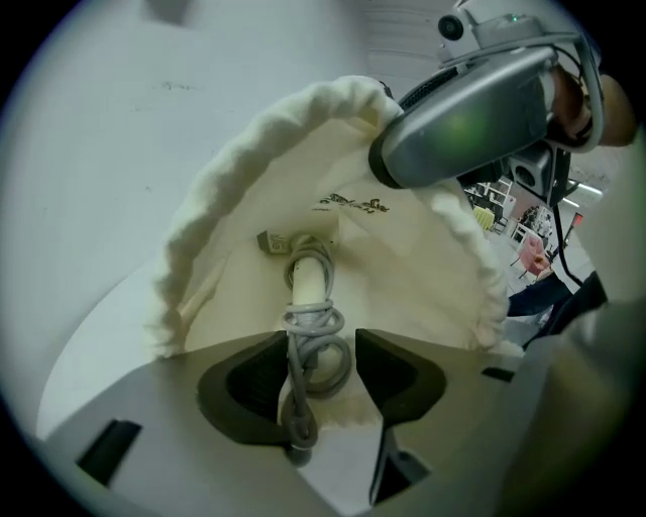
Is the spot at pixel (406, 174) nearer to the point the photo was taken from than the spot at pixel (282, 345)?
yes
Along the viewing direction, how far away is the spot at pixel (437, 163) in centimeters?
3.8 cm
How far is the spot at pixel (211, 140) from where the picture was taken in centimeters?
23.6 cm
Out of the spot at pixel (248, 341) and the spot at pixel (381, 152), which is closer in?
the spot at pixel (381, 152)
What depth does the camera see the spot at pixel (375, 154) at in centimeters?
4.6 cm
What's the straight distance from the spot at pixel (282, 345) over to the spot at pixel (248, 341) in centimeters?
2.0 cm
need distance the spot at pixel (211, 140) to the spot at pixel (406, 174)
(in centimeters)
40.3 cm
Between the spot at pixel (437, 163) and the spot at pixel (381, 152), what's the distance in centimeters?
1.9 cm
